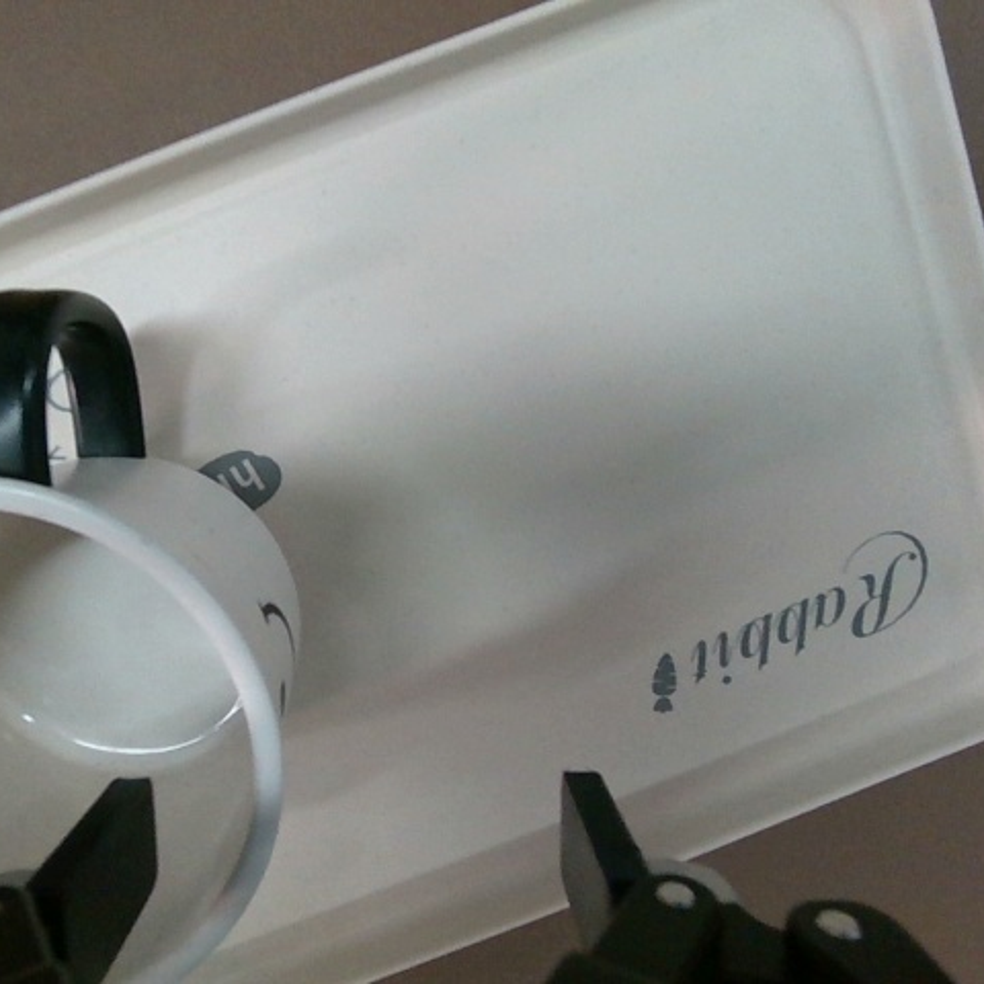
Prompt: How far left/right, up/down and in/out from the fingertips is the cup @ (1, 636)?
Response: 0.097 metres left, 0.023 metres up, 0.044 metres forward

